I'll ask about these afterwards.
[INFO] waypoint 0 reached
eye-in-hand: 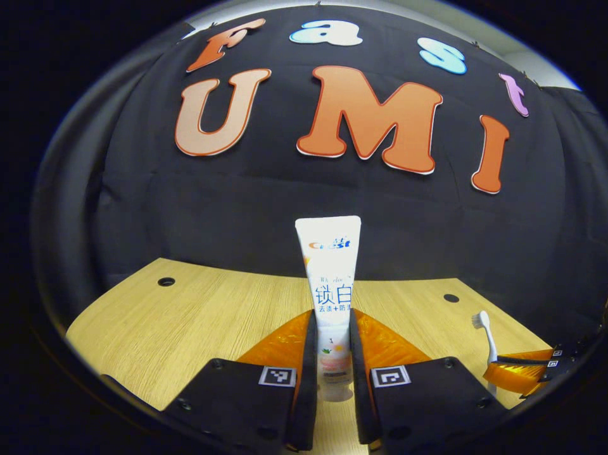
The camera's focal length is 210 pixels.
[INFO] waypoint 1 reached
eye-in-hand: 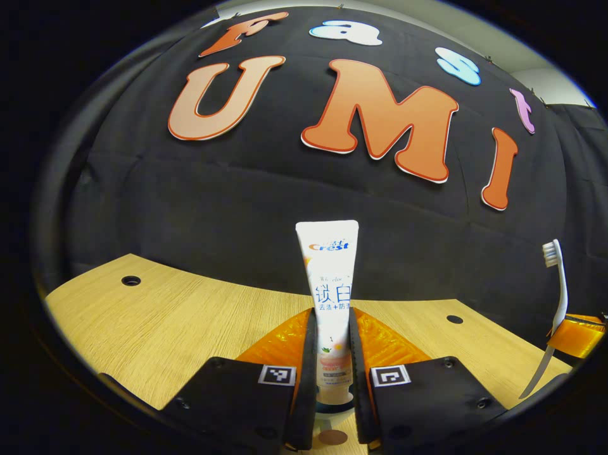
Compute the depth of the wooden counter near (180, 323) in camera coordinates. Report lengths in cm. Roughly 29.3 cm.
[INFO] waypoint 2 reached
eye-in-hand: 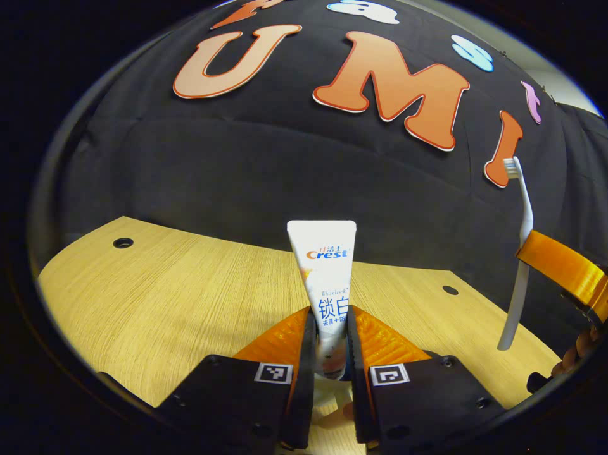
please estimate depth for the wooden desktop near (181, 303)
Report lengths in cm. Roughly 25.5 cm.
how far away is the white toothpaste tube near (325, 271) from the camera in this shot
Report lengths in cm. Roughly 11.1 cm.
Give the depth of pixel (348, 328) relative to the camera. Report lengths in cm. Roughly 11.1 cm.
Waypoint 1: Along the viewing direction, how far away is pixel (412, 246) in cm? Roughly 48.3 cm.
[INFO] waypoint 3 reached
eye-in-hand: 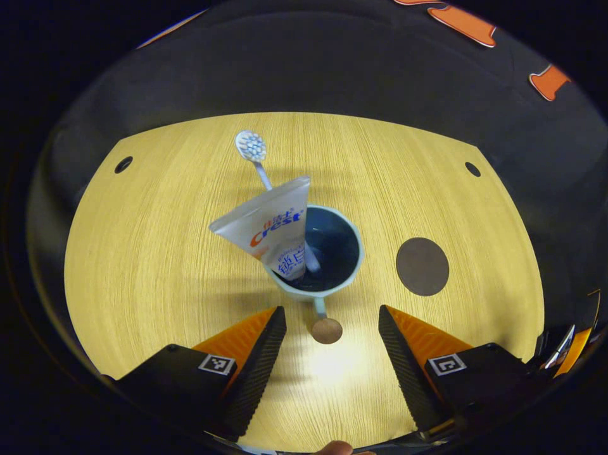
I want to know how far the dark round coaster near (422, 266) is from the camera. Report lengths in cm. Roughly 24.5 cm.
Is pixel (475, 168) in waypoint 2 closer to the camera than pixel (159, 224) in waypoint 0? Yes.
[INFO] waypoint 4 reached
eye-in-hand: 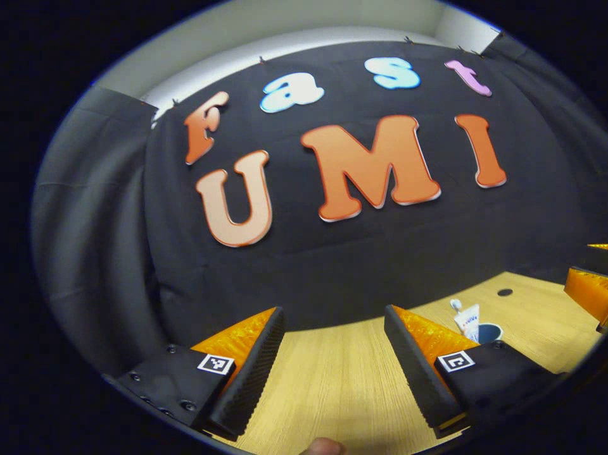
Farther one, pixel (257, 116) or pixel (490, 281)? Pixel (257, 116).
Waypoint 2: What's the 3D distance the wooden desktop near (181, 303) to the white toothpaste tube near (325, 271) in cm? Roughly 27.3 cm.
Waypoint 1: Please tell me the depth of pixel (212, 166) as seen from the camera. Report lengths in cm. Roughly 44.2 cm.
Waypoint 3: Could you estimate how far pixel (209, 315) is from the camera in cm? Roughly 20.7 cm.
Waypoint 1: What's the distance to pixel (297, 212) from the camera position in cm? Roughly 46.8 cm.
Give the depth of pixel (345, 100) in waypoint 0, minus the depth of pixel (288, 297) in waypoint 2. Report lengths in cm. 7.8 cm.
